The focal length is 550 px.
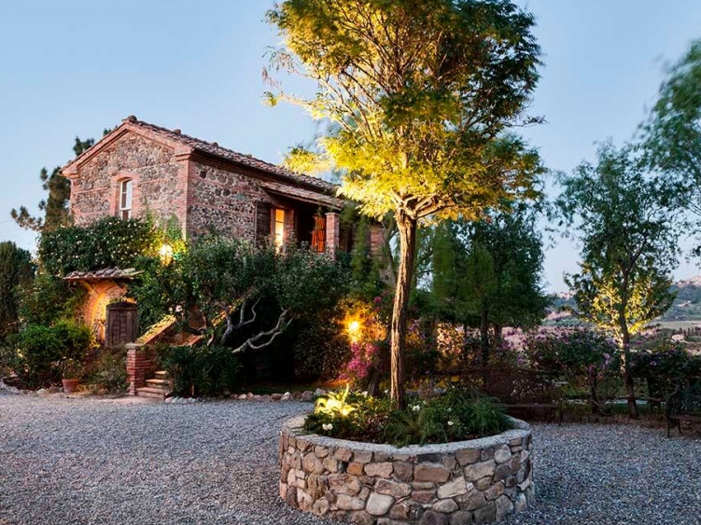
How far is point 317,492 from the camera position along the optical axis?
16.0ft

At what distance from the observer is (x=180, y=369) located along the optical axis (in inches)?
465

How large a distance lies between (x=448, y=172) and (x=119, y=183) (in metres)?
14.0

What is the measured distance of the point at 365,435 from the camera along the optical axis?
5247 mm

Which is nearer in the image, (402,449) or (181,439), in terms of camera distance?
(402,449)

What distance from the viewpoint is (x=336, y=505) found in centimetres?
476

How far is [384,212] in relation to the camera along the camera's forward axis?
644cm

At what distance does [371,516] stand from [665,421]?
6755 millimetres

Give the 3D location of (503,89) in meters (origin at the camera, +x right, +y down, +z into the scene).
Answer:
(1.66, -1.88, 5.92)

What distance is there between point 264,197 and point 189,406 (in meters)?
8.00

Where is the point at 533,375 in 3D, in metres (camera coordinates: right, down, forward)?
(3.06, 1.88, 9.15)

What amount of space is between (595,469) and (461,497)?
248cm

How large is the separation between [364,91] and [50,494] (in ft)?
17.1

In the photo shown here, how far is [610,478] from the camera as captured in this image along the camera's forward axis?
19.1 ft

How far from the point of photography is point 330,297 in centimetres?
1387

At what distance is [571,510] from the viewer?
487cm

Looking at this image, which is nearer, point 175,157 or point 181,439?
point 181,439

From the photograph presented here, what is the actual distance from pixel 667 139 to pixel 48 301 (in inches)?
611

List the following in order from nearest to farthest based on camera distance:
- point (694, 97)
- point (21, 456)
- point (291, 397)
point (21, 456) < point (694, 97) < point (291, 397)

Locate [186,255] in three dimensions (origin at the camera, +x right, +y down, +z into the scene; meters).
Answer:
(-3.78, -0.16, 12.97)

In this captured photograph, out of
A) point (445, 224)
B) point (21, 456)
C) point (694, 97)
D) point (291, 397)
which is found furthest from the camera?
point (445, 224)

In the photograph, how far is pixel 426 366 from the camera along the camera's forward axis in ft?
35.2

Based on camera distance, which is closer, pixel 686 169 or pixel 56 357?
pixel 686 169
